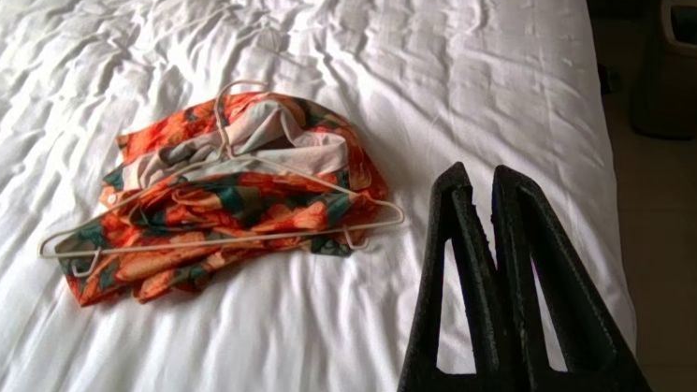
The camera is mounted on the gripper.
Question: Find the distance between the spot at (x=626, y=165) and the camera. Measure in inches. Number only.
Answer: 58.4

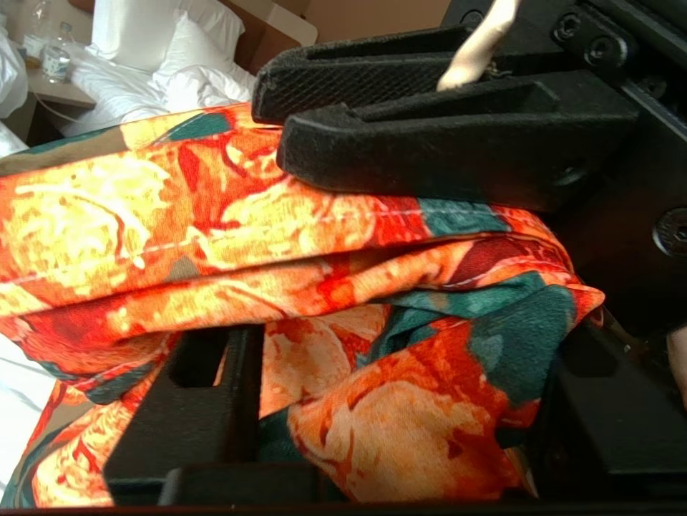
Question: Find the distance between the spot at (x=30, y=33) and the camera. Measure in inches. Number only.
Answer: 59.9

